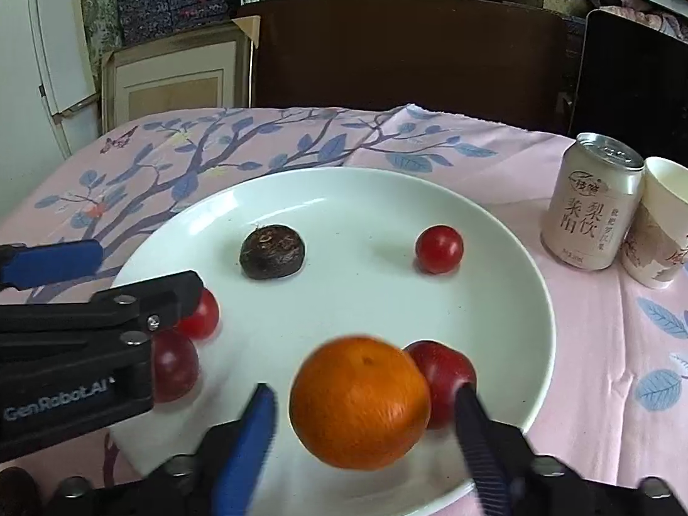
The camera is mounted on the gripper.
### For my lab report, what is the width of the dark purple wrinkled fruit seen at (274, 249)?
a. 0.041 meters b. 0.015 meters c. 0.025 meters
a

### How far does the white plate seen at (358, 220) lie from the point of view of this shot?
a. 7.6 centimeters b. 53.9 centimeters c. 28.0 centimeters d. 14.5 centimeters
c

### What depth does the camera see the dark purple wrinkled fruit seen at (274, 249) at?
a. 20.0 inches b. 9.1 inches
b

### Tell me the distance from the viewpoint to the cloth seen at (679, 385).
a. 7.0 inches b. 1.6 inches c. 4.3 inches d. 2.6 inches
a

